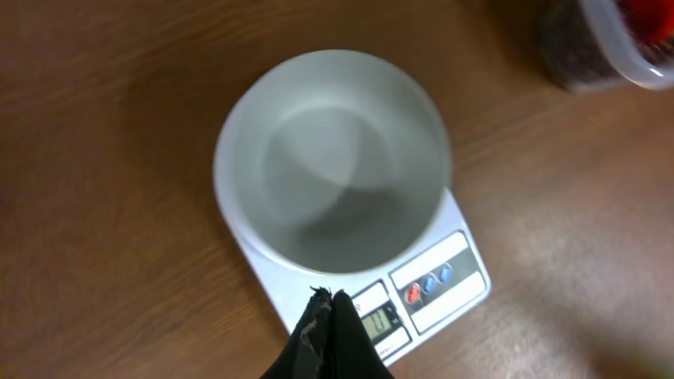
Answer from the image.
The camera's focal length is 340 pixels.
Farther one, the surface at (68, 243) or the surface at (608, 275)?
the surface at (608, 275)
How far is the surface at (98, 221) from where the picture was taken?
23.2 cm
What's the depth of the surface at (255, 75) in this frame?
26.0 cm
How far does the camera sit from the surface at (151, 99)?
24.4 cm
Q: distance between the surface at (212, 66) and the surface at (68, 243)?
15.7 cm
In this picture, how far from the camera is the surface at (204, 144)?
24.9 cm
